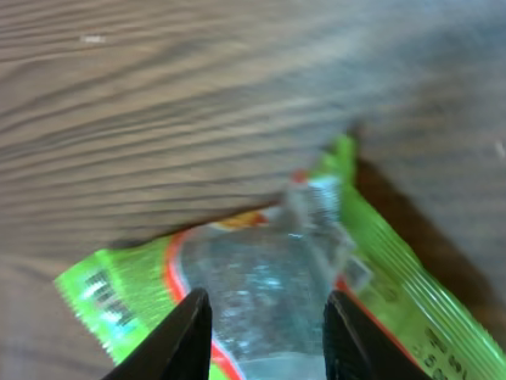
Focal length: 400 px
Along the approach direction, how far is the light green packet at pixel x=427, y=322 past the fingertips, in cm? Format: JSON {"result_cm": 4}
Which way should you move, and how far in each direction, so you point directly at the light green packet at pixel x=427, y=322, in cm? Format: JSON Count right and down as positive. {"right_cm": 6, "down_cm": 5}
